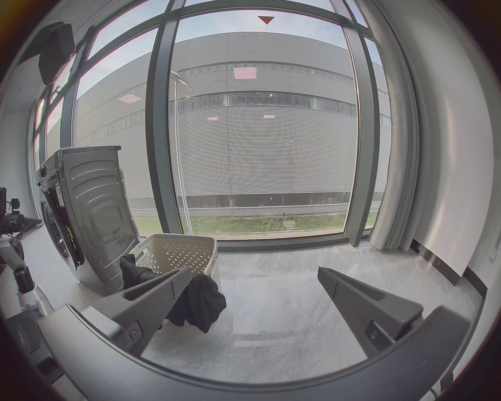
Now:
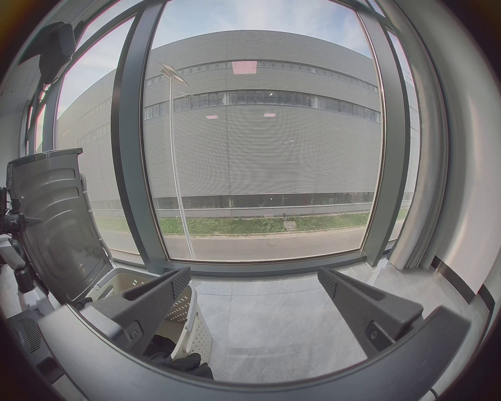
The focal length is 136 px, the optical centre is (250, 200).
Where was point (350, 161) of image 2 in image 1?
[328, 160]
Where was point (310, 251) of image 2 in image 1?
[299, 232]
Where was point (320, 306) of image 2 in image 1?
[307, 271]
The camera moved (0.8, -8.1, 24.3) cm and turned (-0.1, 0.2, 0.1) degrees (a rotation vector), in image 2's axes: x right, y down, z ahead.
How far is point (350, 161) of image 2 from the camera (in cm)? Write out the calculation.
Match in image 1: (328, 160)
Lens distortion: too large to triangulate
Depth by eye ≈ 64.2 cm
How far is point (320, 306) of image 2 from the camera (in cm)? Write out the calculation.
Match in image 1: (307, 271)
Lens distortion: too large to triangulate
Depth by eye ≈ 53.5 cm
